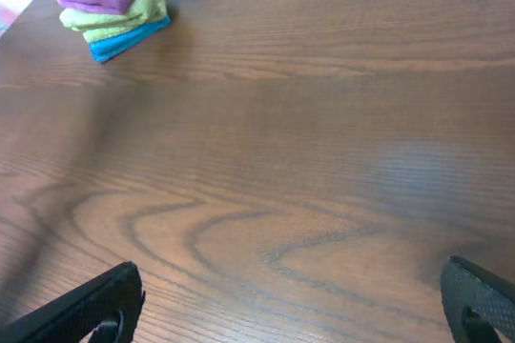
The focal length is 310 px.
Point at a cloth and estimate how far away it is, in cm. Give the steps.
Position in the image: (101, 27)
Endpoints: (67, 27), (166, 14)
Span in the image = √((166 − 67)² + (27 − 14)²) = 100 px
Physical span ≈ 16.1 cm
Distance = focal length × physical span / span in the image = 310 × 16.1 / 100 = 49.9 cm
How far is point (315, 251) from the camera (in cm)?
28.3
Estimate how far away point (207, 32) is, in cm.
49.9
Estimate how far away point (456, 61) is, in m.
0.328
